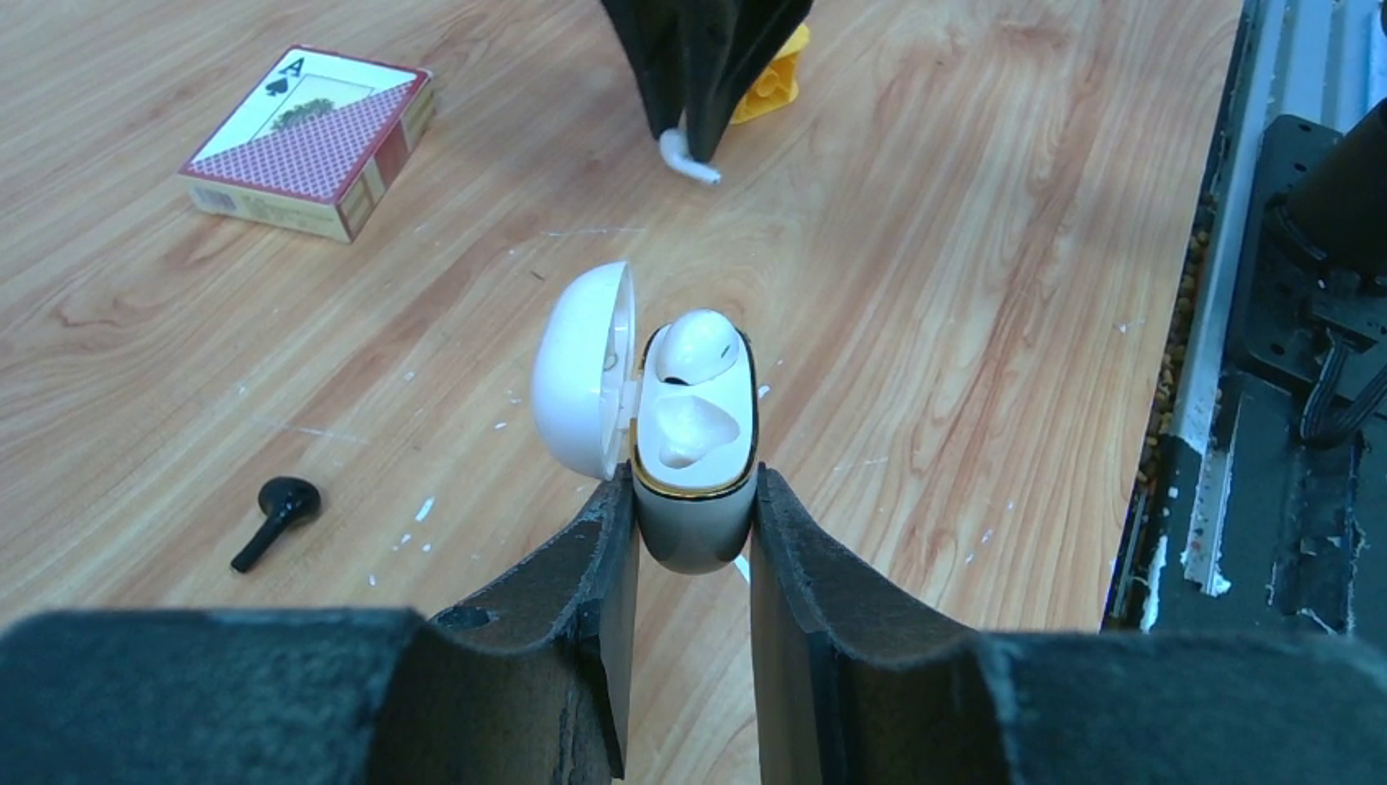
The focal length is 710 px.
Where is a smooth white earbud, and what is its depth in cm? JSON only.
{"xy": [700, 347], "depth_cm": 13.5}
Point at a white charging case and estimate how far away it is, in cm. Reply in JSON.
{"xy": [609, 409], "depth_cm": 11.8}
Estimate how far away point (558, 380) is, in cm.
11.3
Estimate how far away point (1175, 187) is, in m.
0.360
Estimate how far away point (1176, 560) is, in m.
0.248
